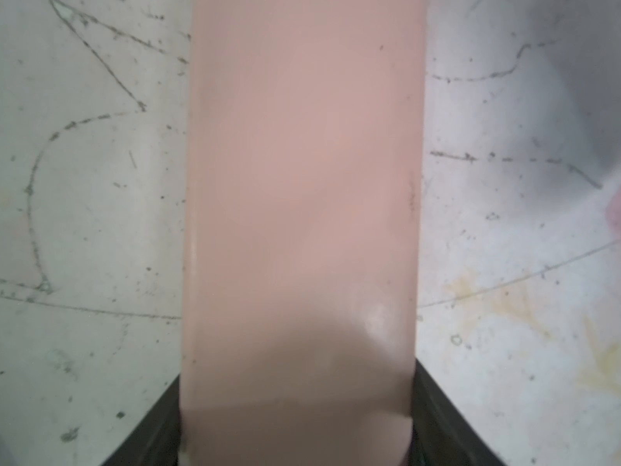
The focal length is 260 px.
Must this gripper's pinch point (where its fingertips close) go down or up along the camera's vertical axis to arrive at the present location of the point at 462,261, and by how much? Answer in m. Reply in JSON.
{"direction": "up", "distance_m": 0.038}

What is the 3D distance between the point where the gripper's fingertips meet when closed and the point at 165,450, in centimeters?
4.5

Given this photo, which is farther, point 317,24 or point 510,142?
point 510,142

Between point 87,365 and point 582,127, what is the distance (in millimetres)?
211

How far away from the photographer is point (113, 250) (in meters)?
0.089

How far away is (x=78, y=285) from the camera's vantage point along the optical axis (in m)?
0.088

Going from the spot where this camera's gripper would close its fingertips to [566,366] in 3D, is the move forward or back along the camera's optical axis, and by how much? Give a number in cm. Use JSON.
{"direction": "forward", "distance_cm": 2.1}

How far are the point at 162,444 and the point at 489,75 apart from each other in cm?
15.8

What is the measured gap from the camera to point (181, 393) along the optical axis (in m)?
0.067

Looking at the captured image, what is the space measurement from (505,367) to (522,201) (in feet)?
0.210

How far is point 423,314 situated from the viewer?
0.107m

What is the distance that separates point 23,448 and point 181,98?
0.421 ft

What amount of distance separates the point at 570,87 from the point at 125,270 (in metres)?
0.187

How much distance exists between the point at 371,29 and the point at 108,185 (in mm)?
98

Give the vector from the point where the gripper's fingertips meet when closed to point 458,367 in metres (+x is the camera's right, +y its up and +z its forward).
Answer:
(0.065, -0.002, 0.014)

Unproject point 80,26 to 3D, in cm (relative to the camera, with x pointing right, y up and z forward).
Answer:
(-8.0, 6.7, 8.5)

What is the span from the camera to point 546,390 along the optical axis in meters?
0.116

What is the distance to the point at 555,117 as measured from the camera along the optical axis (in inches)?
4.37

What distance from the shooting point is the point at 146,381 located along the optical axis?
93 mm

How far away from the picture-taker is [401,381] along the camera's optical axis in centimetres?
7.6

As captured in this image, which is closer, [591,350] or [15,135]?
[15,135]

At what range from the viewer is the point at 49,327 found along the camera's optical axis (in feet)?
0.286

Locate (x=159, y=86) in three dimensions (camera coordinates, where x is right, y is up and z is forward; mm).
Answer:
(-54, 49, 89)

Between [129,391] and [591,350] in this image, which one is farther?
[591,350]

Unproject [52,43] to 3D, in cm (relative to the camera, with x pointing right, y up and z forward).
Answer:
(-8.9, 6.1, 8.4)
